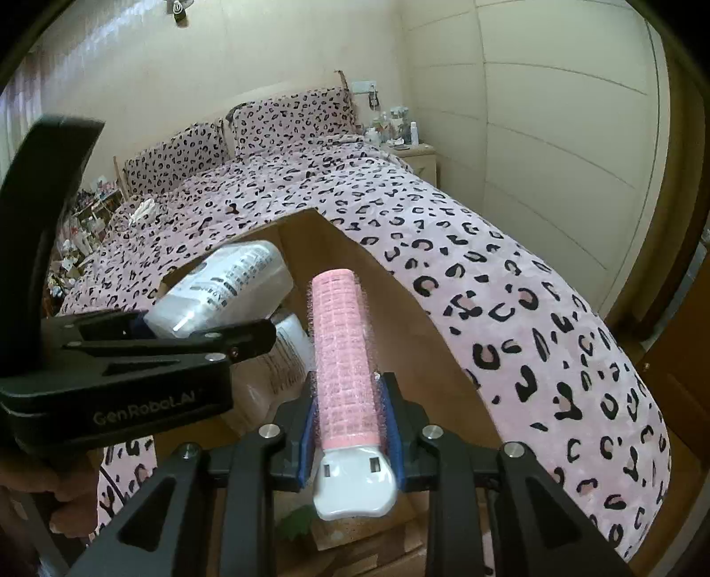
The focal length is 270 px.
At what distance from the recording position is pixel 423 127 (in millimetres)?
1414

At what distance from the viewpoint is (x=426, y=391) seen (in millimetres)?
150

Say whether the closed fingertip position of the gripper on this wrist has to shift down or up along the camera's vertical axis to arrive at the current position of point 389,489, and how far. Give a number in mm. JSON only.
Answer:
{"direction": "down", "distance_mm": 18}

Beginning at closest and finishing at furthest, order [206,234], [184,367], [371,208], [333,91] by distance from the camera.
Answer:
[184,367] < [371,208] < [206,234] < [333,91]

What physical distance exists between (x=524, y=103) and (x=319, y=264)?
3.423 ft

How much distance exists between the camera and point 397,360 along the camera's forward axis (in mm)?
179

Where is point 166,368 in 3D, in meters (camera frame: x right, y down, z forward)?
(-0.052, 0.018, 0.063)

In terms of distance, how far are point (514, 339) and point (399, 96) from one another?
1869 mm

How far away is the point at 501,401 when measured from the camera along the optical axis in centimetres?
23.6

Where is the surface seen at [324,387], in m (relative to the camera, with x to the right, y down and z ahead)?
(-0.009, 0.030, 0.095)

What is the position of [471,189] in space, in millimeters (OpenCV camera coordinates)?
(641, -609, 1242)

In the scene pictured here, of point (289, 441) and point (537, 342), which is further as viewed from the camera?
point (537, 342)

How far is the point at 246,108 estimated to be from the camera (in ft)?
3.88

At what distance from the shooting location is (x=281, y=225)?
199 mm

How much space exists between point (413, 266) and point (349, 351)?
1.017 feet

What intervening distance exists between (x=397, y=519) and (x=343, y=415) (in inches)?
6.16

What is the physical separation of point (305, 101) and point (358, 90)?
39.0 centimetres

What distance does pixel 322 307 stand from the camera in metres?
0.12

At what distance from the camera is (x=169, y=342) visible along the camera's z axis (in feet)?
0.28

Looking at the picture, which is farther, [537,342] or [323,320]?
[537,342]

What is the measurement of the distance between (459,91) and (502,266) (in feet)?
3.89

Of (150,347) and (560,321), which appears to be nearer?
(150,347)

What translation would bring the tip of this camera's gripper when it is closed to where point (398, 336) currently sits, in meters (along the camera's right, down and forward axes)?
(0.029, -0.017, 0.036)

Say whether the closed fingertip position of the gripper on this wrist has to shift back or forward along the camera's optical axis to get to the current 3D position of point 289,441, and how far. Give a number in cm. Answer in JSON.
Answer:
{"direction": "back", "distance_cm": 5.6}

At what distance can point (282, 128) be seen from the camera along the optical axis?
127.7 cm

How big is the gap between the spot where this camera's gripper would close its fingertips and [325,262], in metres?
0.13

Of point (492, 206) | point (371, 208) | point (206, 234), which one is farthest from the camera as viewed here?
point (492, 206)
